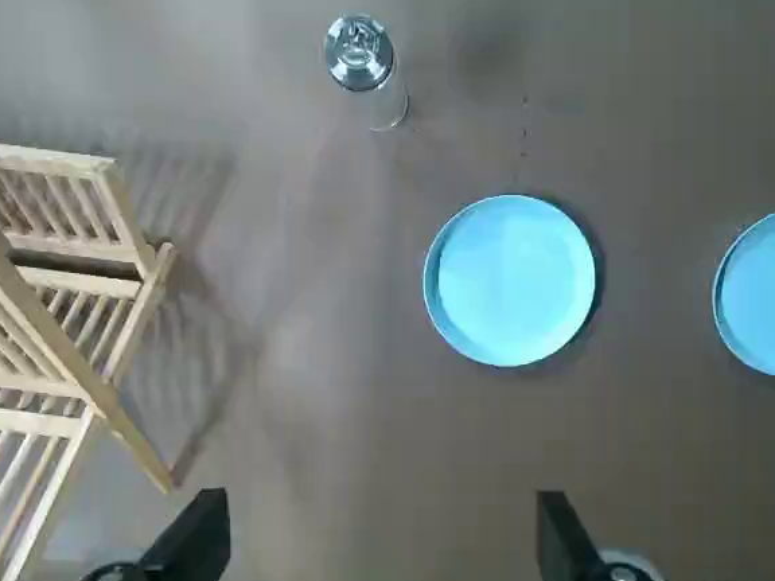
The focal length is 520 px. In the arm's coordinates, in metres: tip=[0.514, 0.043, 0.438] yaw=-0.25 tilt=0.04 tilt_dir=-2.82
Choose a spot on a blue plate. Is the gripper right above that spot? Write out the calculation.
Blue plate: at (510, 264)
Where the gripper would land: (421, 308)
Error right in the image ≈ 0.098 m
Error up in the image ≈ 0.049 m
Image right, in the arm's axes = (cos(yaw), sin(yaw)) = (cos(-0.25), sin(-0.25)) = (0.969, -0.247)
Image up, in the arm's axes = (-sin(yaw), cos(yaw)) = (0.247, 0.969)
Move = error right × image right + error up × image up = 0.098 × (0.969, -0.247) + 0.049 × (0.247, 0.969) = (0.107, 0.023) m
Target = tip + move = (0.514, 0.043) + (0.107, 0.023) = (0.621, 0.066) m
Distance to move = √(0.107² + 0.023²) = 0.109 m
Lined up (within 0.02 m)? 0.109 ≥ 0.02, so no
